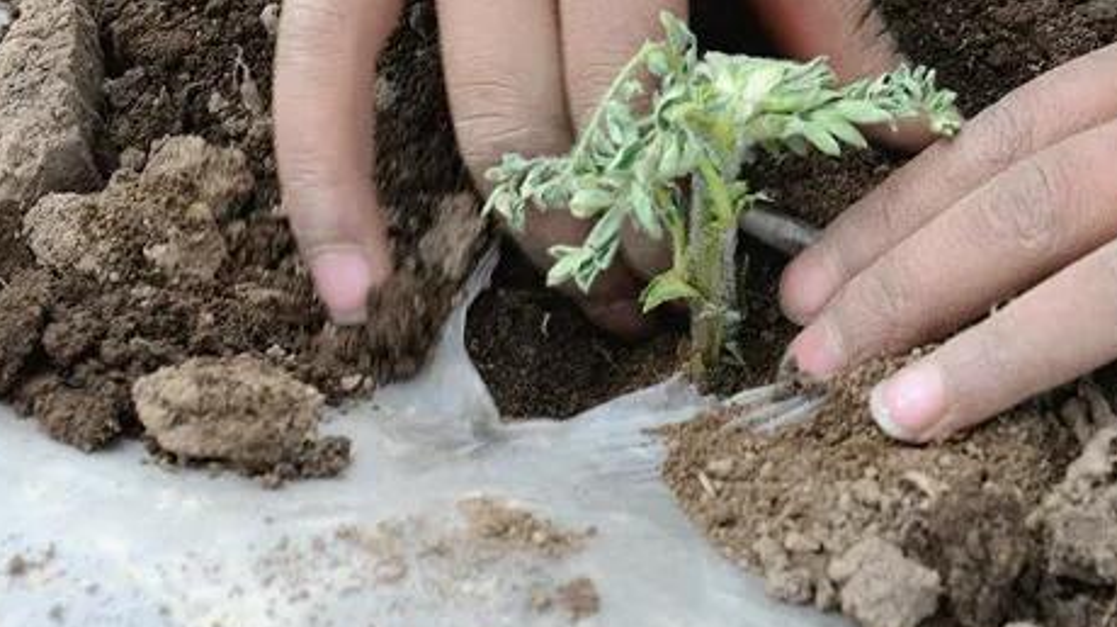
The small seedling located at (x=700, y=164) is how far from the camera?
Around 44.7 centimetres.

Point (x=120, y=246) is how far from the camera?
Around 47.7 centimetres.

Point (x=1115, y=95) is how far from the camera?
Around 48.8 centimetres.

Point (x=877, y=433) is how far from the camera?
Around 45.7 centimetres.

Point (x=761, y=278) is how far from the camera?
Around 49.2 centimetres.

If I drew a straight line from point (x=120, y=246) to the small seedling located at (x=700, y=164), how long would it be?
Around 9.1 centimetres.

